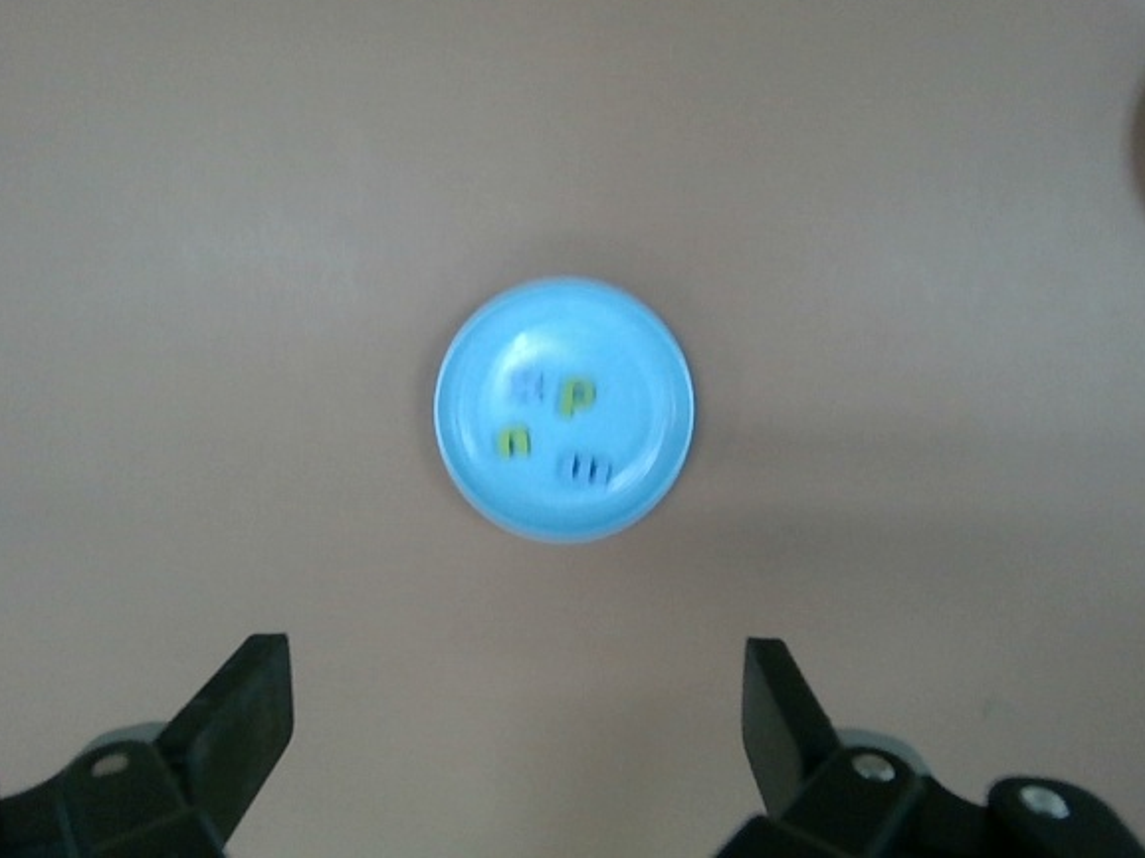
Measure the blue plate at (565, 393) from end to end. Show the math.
Physical size ≈ 20.3 cm
Edges: (551, 279), (577, 539)
Size in pixels = sqrt((577 - 551)^2 + (539 - 279)^2) = 261 px
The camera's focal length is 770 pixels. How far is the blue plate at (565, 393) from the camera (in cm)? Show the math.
Depth = focal length * physical size / size in pixels = 770 * 20.3 / 261 = 59.9 cm
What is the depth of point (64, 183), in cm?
59.4
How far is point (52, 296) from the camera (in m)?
0.60
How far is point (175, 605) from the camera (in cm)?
62.3
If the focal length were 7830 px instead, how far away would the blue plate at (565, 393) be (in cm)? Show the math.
Depth = focal length * physical size / size in pixels = 7830 * 20.3 / 261 = 609.0 cm
